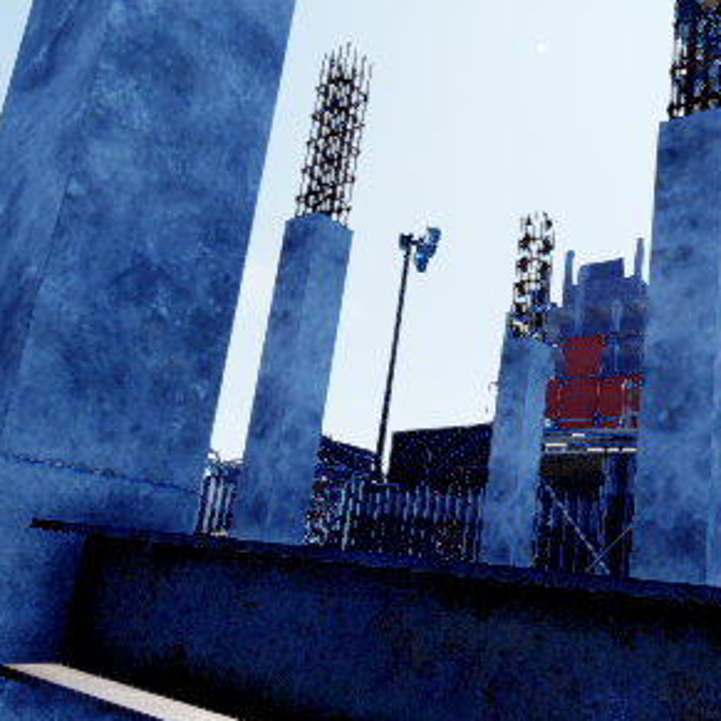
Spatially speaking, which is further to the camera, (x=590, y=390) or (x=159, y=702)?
(x=590, y=390)

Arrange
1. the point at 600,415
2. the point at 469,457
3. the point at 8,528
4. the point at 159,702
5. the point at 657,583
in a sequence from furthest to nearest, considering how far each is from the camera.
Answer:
1. the point at 600,415
2. the point at 469,457
3. the point at 8,528
4. the point at 159,702
5. the point at 657,583

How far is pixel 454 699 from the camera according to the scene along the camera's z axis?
4.31ft

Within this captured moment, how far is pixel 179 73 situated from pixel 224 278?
0.64m

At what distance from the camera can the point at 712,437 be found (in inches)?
227

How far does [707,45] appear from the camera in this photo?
6864 millimetres

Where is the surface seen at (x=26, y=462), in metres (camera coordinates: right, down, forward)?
(-0.84, 0.27, 2.17)

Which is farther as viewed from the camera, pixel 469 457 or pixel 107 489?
pixel 469 457

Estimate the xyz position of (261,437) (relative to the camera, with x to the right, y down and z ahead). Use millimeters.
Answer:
(-1087, 924, 9485)

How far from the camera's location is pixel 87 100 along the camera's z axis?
2373mm

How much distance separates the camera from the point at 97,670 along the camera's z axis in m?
2.04

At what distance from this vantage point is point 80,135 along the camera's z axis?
2.35m

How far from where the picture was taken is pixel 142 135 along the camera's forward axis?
248cm

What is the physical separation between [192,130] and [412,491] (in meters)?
28.6

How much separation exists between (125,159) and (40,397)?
732 millimetres

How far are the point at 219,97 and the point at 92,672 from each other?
176 centimetres

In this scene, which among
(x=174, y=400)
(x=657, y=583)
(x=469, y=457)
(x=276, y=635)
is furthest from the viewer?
(x=469, y=457)

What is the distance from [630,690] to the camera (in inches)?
43.7

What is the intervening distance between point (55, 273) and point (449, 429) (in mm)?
30011

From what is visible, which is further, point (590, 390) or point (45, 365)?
point (590, 390)

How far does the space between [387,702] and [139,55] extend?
6.52ft

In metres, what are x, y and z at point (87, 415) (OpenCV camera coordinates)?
(-0.72, 0.16, 2.29)

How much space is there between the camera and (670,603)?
3.62ft
